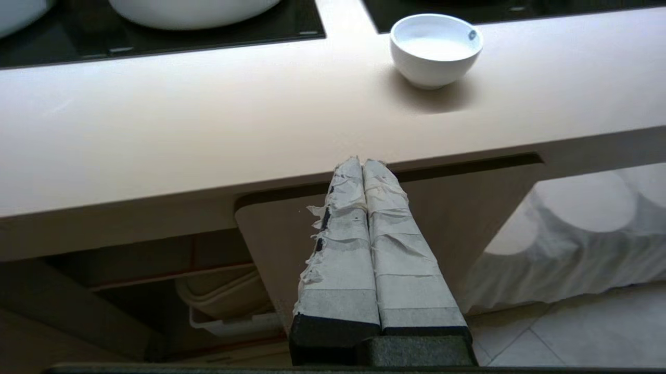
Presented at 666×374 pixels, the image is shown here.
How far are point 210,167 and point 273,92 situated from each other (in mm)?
145

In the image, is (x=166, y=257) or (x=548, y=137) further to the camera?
(x=166, y=257)

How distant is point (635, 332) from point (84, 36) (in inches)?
66.54

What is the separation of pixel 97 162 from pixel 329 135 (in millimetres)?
265

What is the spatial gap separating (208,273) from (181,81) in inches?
20.39

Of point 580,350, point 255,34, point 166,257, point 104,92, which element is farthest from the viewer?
point 580,350

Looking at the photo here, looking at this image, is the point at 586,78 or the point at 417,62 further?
the point at 586,78

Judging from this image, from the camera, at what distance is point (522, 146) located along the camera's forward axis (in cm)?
40.3

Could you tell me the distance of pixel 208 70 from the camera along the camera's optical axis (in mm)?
488

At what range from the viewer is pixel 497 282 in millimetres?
858

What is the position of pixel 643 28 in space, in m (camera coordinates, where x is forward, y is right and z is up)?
(0.567, 0.518, 0.267)

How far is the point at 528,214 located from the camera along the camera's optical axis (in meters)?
0.85

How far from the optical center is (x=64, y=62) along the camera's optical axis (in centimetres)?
49.8

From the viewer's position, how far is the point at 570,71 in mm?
491

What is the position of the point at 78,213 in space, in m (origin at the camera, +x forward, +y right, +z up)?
(0.351, -0.266, -0.027)

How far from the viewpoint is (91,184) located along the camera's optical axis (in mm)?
361

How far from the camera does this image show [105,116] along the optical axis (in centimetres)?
42.8

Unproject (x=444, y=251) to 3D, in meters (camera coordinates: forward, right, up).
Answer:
(0.600, 0.195, -0.111)

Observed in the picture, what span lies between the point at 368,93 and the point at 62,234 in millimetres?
407

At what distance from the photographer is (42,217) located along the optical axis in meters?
0.34

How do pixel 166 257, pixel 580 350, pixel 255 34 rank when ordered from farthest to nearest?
1. pixel 580 350
2. pixel 166 257
3. pixel 255 34

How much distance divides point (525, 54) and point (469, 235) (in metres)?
0.30

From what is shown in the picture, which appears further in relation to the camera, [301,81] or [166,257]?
[166,257]
